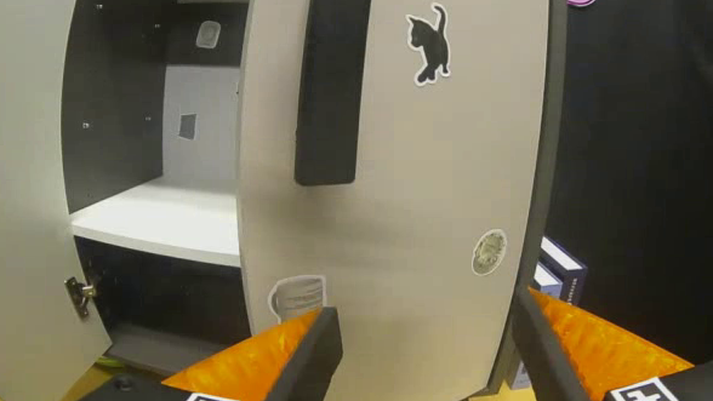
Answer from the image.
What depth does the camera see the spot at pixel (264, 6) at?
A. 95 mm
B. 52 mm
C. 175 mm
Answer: C. 175 mm
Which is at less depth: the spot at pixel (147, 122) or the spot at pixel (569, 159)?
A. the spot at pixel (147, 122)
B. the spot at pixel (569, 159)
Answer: A. the spot at pixel (147, 122)
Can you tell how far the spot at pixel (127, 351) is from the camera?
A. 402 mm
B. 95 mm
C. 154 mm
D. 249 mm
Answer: A. 402 mm
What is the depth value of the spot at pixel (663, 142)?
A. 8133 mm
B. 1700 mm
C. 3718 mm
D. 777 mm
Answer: D. 777 mm
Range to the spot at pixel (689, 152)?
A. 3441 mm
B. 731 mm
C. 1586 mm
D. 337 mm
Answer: B. 731 mm
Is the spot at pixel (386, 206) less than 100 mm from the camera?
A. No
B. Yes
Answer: A. No
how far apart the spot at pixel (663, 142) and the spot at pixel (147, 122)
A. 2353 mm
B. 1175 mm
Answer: B. 1175 mm
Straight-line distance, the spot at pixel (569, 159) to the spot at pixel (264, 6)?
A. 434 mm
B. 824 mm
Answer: B. 824 mm
